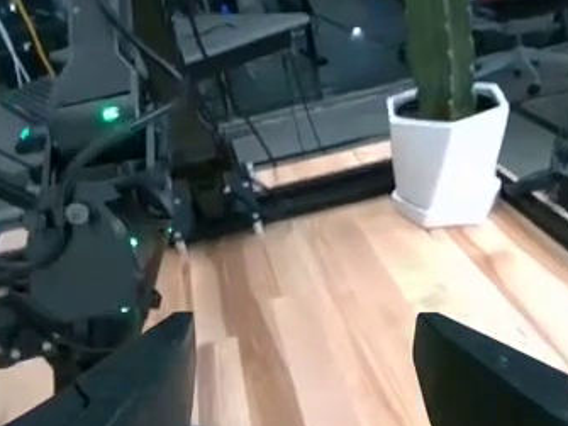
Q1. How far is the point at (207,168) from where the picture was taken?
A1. 72.3cm.

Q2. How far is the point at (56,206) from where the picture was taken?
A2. 30.1cm.

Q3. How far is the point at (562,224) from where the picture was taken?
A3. 61.7cm.

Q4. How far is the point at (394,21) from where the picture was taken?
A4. 375.5cm.

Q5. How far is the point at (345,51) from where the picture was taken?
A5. 379.6cm.

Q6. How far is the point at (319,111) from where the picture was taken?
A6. 366.8cm.

